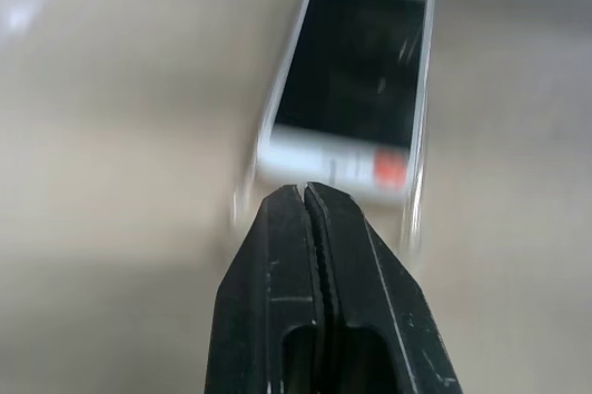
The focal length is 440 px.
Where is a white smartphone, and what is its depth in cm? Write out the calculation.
Pixel: (344, 115)
Edges: (282, 62), (425, 88)
Apparent size = √((425 − 282)² + (88 − 62)²) = 145 px
Physical size ≈ 5.6 cm
Distance = focal length × physical size ÷ apparent size = 440 × 5.6 ÷ 145 = 17.0 cm
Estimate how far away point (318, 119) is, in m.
0.16
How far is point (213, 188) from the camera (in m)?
0.15
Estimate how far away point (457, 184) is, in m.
0.14
